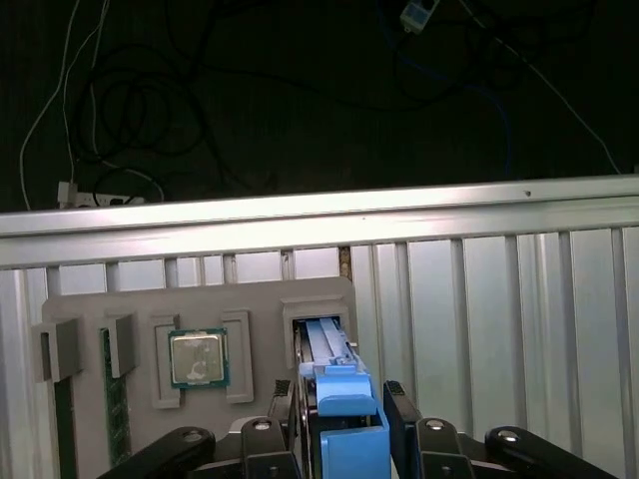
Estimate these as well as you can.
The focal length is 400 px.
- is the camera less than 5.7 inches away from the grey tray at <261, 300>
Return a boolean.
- false
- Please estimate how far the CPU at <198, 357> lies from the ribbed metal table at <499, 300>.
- approx. 8.3 inches
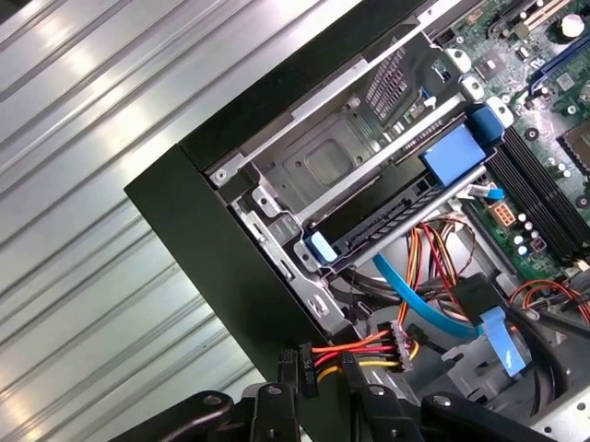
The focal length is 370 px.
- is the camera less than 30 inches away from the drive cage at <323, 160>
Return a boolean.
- true
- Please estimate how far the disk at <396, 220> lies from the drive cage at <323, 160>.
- approx. 6.3 inches
